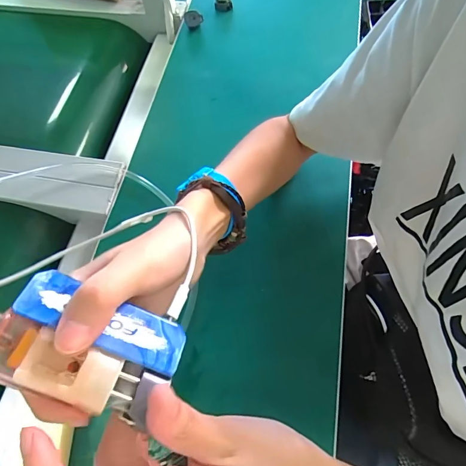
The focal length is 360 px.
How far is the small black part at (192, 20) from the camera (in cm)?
58.3
